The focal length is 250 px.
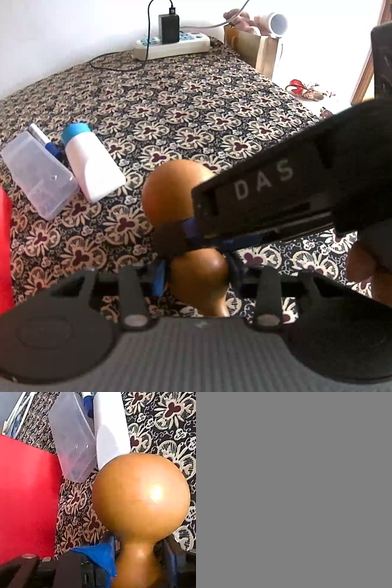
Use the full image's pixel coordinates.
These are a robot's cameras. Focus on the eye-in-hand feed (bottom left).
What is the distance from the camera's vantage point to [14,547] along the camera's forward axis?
27.2cm

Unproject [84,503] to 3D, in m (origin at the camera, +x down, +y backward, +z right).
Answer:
(0.014, -0.271, -0.015)

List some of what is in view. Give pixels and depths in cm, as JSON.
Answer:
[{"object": "gourd", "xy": [141, 493], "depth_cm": 10.9}]

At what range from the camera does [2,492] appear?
0.915ft

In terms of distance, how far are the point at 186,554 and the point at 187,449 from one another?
0.326 feet

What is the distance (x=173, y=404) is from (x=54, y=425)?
18.1 cm

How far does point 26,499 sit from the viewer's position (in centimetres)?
29.6

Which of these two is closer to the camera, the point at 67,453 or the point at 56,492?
the point at 67,453

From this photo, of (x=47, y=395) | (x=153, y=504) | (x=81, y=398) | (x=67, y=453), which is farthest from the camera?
(x=47, y=395)

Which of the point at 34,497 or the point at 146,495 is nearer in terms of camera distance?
the point at 146,495

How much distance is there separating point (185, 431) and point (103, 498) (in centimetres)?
10.1

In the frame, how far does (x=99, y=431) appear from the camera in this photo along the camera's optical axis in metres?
0.24

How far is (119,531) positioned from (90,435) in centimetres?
16.9

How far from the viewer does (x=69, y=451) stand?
28.9cm

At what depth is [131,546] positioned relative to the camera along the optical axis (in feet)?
0.39

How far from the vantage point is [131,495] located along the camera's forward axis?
0.11 metres

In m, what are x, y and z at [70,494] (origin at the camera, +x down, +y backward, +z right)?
(0.006, -0.303, -0.033)

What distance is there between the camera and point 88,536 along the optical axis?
0.823 feet
